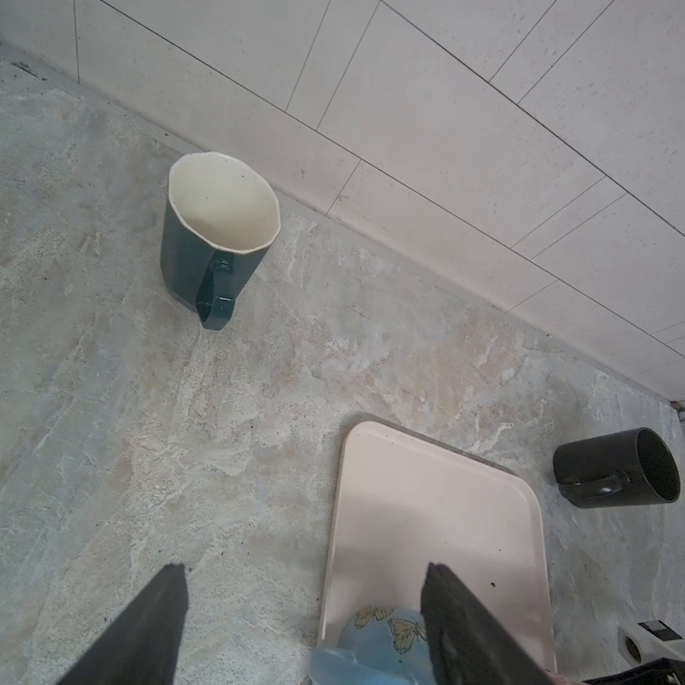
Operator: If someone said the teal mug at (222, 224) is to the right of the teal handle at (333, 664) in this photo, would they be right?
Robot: no
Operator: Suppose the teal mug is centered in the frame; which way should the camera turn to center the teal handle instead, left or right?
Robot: right
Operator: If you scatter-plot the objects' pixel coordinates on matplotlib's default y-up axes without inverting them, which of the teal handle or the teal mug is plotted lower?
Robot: the teal mug
